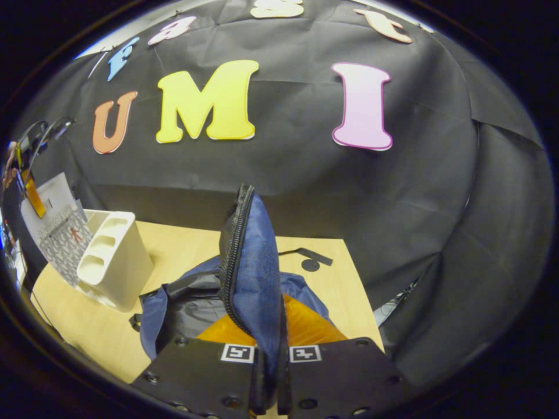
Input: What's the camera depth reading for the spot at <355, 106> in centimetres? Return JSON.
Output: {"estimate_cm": 44.7}
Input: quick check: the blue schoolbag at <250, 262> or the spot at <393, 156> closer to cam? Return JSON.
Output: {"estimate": "blue schoolbag at <250, 262>"}
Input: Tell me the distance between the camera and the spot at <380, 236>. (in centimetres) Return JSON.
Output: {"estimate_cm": 66.7}
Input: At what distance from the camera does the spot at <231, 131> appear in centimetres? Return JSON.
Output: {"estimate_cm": 53.2}
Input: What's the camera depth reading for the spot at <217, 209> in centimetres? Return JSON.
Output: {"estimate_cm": 65.6}
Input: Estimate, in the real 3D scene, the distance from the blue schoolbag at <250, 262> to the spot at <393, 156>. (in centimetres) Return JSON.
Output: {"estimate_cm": 60.7}
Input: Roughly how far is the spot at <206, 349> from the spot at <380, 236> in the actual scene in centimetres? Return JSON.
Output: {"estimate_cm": 74.6}
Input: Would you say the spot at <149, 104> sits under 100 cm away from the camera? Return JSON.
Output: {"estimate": true}
